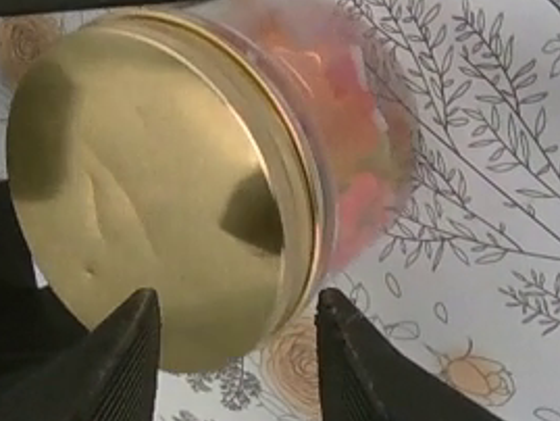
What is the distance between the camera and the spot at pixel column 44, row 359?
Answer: 0.216 m
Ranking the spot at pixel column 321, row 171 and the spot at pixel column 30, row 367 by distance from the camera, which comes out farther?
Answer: the spot at pixel column 30, row 367
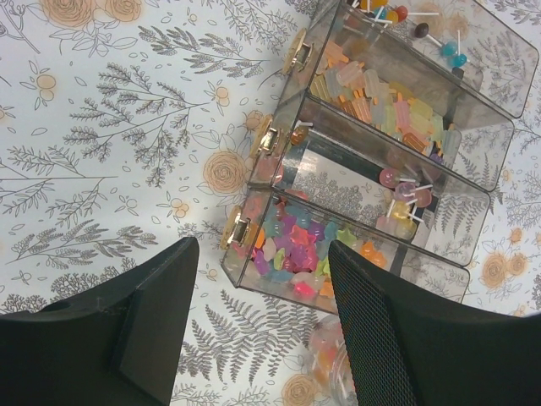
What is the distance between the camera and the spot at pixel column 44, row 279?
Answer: 0.263 m
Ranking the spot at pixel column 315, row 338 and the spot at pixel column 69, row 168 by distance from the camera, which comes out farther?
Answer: the spot at pixel column 315, row 338
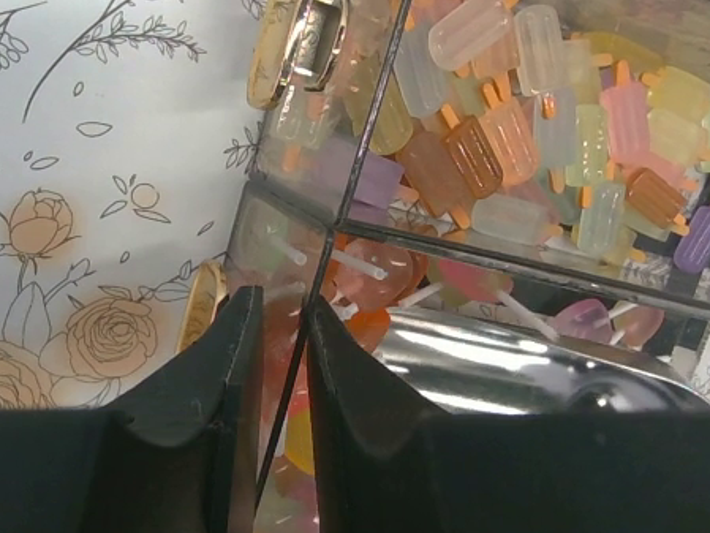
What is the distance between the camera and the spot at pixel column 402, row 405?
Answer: 0.083 m
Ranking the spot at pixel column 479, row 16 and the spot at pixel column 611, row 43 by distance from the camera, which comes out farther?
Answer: the spot at pixel column 611, row 43
